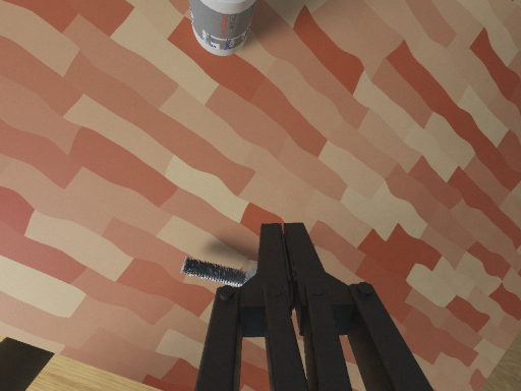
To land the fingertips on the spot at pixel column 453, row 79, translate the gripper twenty-six centimetres right, eight centimetres up and twenty-six centimetres forward.
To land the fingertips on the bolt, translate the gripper six centimetres left, twelve centimetres down and ten centimetres forward.
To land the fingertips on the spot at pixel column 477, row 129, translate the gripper thirty-two centimetres right, one centimetre up and twenty-six centimetres forward.
